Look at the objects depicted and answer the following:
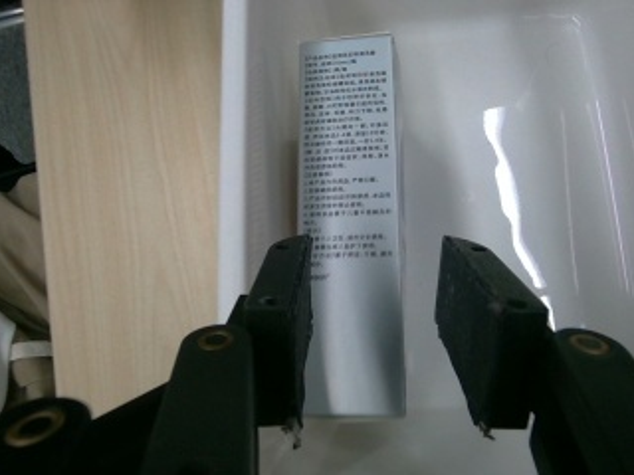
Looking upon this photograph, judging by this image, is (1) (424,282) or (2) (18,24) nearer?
(1) (424,282)

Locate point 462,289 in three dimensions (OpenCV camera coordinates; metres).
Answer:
(0.030, 0.011, 0.087)

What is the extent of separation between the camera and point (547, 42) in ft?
0.797

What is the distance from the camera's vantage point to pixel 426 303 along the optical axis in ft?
0.743

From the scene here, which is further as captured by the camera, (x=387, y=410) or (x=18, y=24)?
(x=18, y=24)

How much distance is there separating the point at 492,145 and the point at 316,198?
0.446 ft

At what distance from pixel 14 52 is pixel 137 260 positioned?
1176 mm

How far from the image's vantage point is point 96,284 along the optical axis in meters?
0.257

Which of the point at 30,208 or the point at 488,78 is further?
the point at 30,208

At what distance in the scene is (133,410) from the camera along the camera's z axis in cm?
6.4

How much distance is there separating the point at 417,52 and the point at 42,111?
9.52 inches

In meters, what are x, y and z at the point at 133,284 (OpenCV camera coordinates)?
(-0.106, 0.027, 0.254)

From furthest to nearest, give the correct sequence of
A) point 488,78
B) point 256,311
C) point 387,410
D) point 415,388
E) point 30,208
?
point 30,208
point 488,78
point 415,388
point 387,410
point 256,311

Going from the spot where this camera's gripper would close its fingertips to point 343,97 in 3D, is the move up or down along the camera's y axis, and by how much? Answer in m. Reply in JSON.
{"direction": "up", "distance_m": 0.057}

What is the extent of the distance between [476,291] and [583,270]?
0.576 ft

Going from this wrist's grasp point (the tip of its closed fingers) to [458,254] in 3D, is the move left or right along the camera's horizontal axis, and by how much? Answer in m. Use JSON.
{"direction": "right", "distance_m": 0.017}

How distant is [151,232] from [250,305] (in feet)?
0.675

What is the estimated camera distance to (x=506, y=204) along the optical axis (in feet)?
0.754

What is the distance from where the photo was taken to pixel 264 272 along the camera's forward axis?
0.278 feet

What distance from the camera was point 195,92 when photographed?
274mm

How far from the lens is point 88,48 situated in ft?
0.953

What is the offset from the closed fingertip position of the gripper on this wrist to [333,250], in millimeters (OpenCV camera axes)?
(-7, -2, 34)

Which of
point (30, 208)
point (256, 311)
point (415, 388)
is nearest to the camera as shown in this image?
point (256, 311)

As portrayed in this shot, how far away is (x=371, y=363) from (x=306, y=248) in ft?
0.185

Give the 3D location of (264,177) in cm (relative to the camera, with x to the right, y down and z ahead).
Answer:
(-1.6, -1.8, 13.0)

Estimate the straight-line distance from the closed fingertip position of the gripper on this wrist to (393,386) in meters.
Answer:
0.048

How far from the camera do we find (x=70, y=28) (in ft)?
0.970
